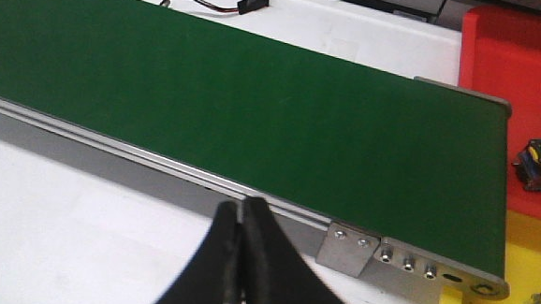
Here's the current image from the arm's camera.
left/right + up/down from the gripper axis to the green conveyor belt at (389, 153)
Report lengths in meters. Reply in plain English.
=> In the gripper's frame, pointing the fingers straight at the green conveyor belt at (389, 153) calls for a shift of 0.108 meters to the right and 0.080 meters down.
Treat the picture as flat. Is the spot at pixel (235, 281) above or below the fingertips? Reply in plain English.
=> In the picture, the spot at pixel (235, 281) is below the fingertips.
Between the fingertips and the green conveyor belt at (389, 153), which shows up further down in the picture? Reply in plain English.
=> The fingertips are further down in the picture.
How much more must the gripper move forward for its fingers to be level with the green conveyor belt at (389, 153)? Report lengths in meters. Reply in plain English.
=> The fingertips would draw level with the green conveyor belt at (389, 153) after a forward move of 0.213 meters.
